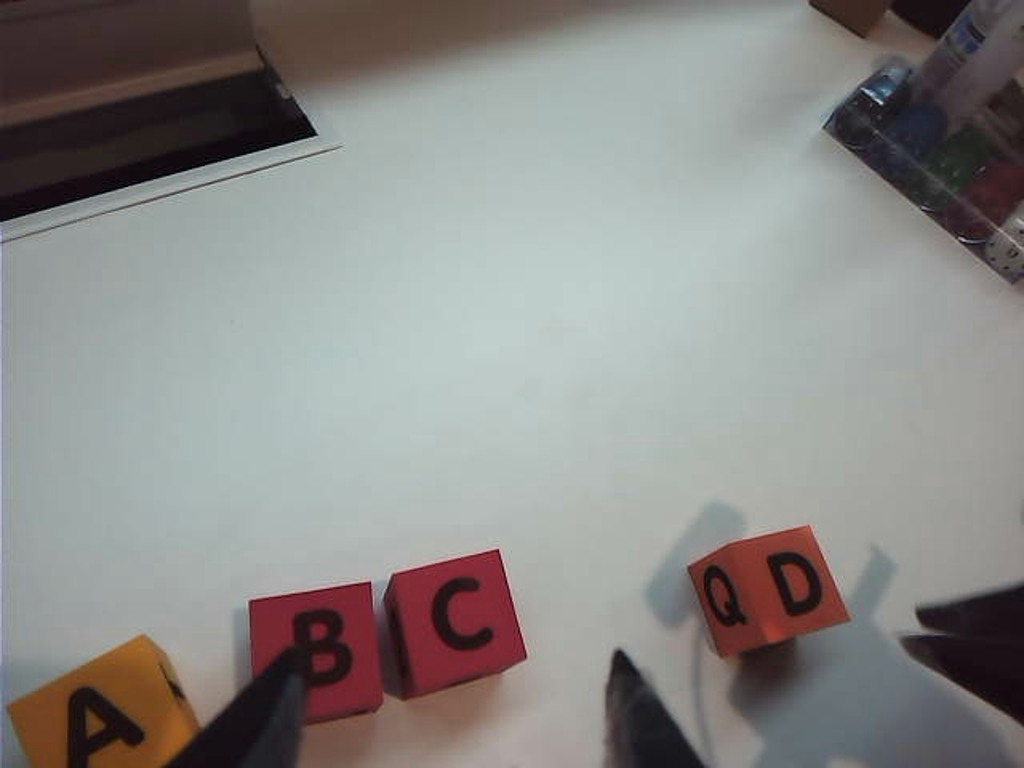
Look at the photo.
### The orange-red cube at (768, 589): how wide?
A) 33 millimetres
B) 71 millimetres
B

### How far is the yellow-orange cube at (98, 720) from where the picture was taken?
A) 165 millimetres
B) 274 millimetres
C) 455 millimetres
D) 99 millimetres
B

### Say how far the orange-red cube at (768, 589) is from the yellow-orange cube at (98, 720).
A) 165 millimetres
B) 91 millimetres
C) 297 millimetres
D) 51 millimetres
C

